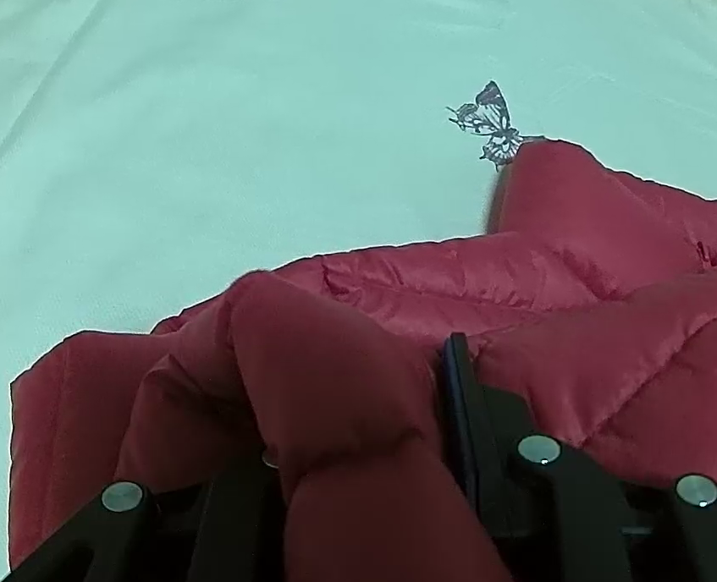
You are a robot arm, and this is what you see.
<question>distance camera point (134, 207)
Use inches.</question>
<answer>Close to 6.9 inches.</answer>
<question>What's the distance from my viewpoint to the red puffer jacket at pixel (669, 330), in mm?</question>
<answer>129 millimetres.</answer>
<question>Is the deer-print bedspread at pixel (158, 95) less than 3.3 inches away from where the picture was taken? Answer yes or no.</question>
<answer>No.</answer>
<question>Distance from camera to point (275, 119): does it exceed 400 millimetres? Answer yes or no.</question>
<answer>No.</answer>
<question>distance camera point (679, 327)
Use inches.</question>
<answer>About 5.1 inches from the camera.</answer>
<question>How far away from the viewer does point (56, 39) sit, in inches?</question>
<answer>Its depth is about 8.0 inches.</answer>
